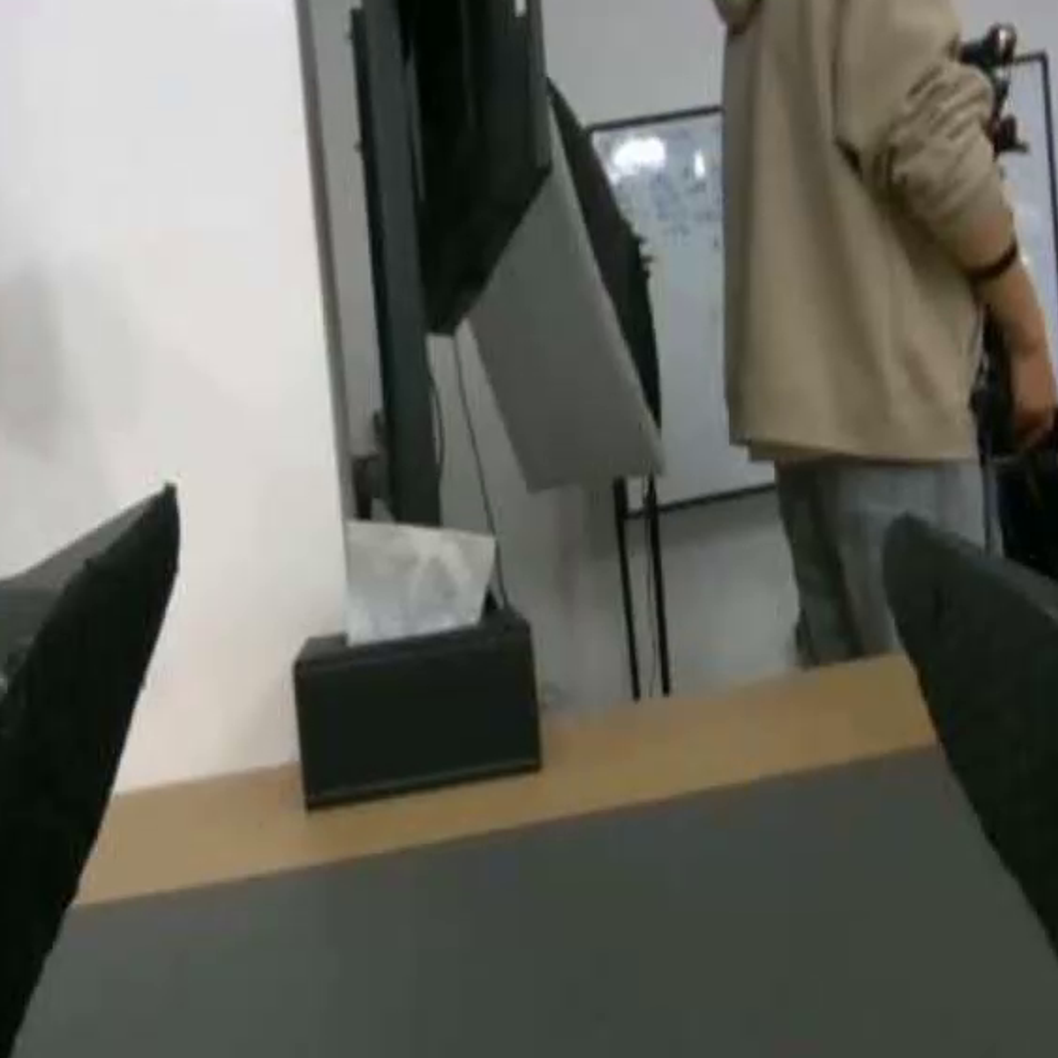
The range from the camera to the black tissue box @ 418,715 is 75.0 cm.
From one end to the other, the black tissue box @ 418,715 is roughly 19.5 cm.
